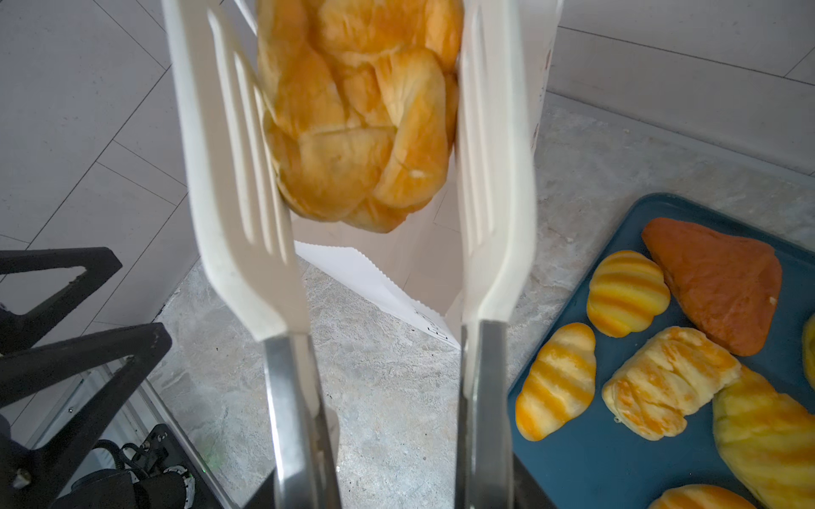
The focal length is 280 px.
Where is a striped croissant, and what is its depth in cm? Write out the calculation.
Pixel: (556, 396)
Opposite edges: (536, 440), (587, 325)
Size in pixels = √((587 - 536)² + (440 - 325)²) = 126 px
Real size ≈ 12.9 cm
Distance from the camera = focal length · real size / size in pixels = 280 · 12.9 / 126 = 28.7 cm
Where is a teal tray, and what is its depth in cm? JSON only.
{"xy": [595, 465], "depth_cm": 30.3}
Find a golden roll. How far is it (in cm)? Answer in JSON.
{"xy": [629, 294], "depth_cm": 29.7}
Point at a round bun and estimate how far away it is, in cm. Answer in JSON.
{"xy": [358, 60], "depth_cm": 8.1}
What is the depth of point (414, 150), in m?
0.084
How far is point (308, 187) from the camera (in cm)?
8.3
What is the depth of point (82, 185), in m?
0.420
